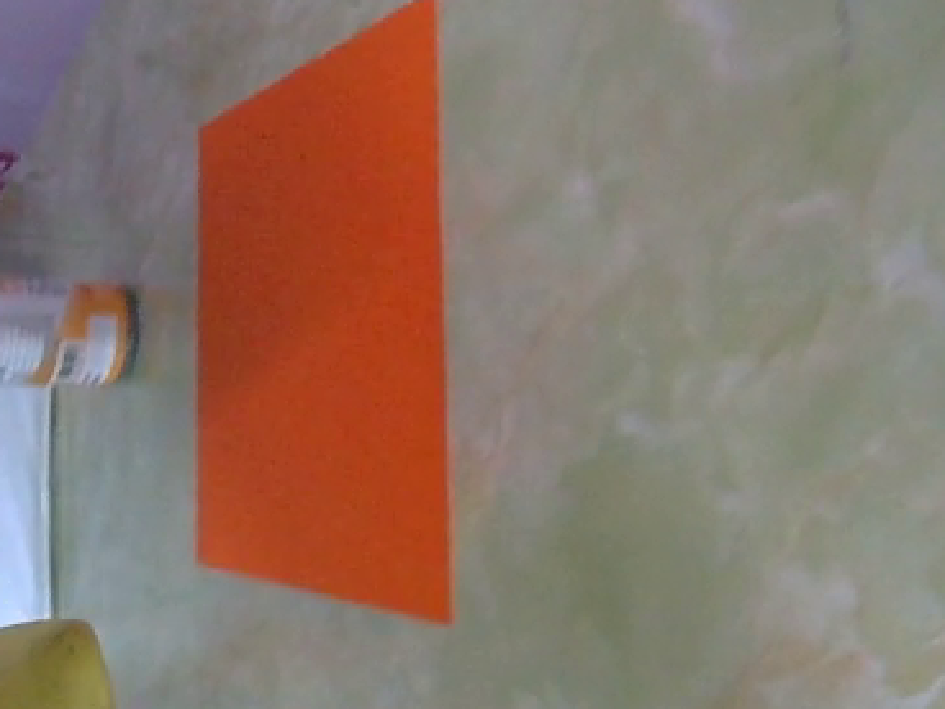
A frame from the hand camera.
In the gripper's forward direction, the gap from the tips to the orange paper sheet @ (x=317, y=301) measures 0.259 m.
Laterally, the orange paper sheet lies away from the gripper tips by 0.100 m to the left.
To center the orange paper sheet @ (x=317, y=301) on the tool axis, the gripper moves 0.100 m to the left and 0.093 m down.
